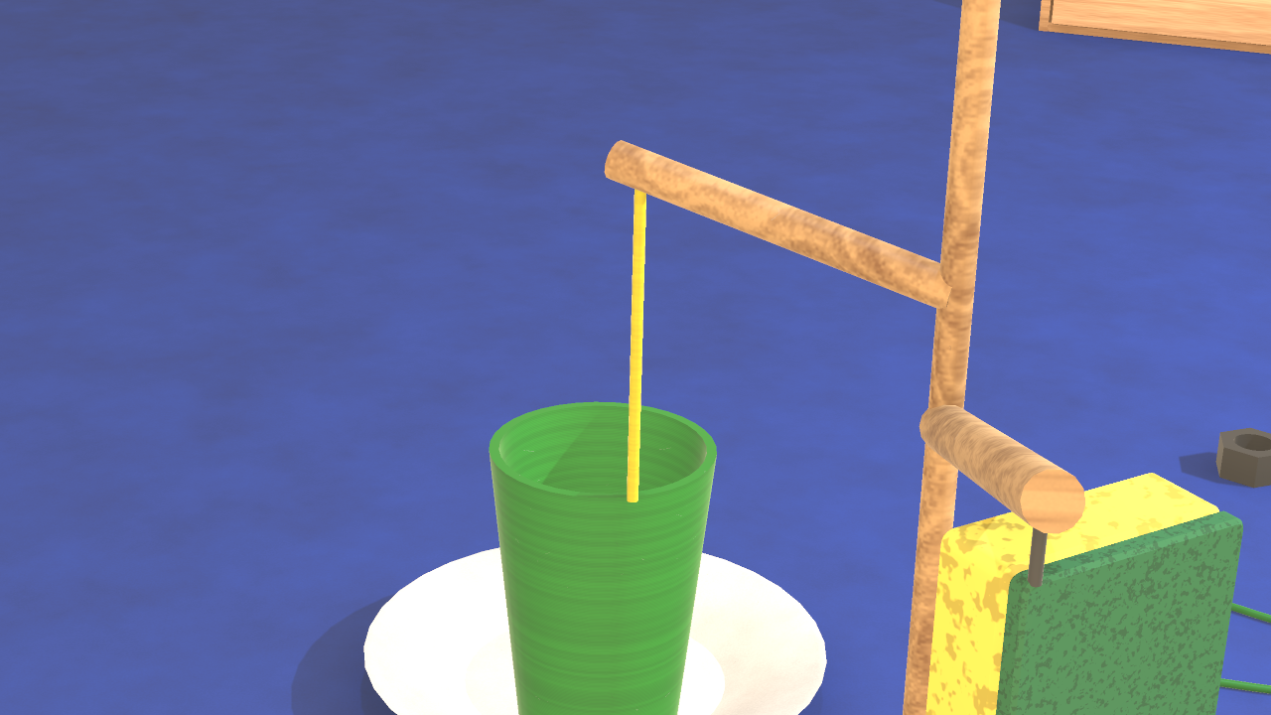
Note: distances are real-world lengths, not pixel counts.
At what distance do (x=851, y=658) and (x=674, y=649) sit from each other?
0.272 meters

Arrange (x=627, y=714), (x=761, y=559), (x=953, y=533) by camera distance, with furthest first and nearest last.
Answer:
(x=761, y=559) > (x=627, y=714) > (x=953, y=533)

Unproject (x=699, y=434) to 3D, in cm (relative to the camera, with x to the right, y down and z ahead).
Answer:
(2.0, 2.3, 64.4)

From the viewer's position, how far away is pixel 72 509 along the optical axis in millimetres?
1010

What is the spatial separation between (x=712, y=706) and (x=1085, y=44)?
119.9 cm

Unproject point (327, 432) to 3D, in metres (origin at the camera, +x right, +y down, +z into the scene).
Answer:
(-0.160, 0.039, 1.099)

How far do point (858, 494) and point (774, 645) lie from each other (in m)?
0.181

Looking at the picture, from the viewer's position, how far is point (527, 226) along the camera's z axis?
4.619ft

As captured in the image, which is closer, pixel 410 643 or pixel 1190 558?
pixel 1190 558

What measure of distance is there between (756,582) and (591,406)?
0.277 m

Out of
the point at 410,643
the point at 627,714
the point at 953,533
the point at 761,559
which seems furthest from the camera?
the point at 761,559

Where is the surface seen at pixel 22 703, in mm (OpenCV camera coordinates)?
(-247, 139, 851)

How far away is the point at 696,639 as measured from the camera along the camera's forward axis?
35.54 inches

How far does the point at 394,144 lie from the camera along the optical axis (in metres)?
1.574

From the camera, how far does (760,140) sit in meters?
1.606

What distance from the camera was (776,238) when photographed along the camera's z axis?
54.7cm

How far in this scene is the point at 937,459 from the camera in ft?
1.788

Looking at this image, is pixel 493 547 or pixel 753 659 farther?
pixel 493 547

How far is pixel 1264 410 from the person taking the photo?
115.4 cm

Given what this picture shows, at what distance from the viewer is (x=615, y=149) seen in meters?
0.564

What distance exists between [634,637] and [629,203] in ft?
2.799

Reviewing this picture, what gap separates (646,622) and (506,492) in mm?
57

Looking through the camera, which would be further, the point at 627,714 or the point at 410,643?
the point at 410,643
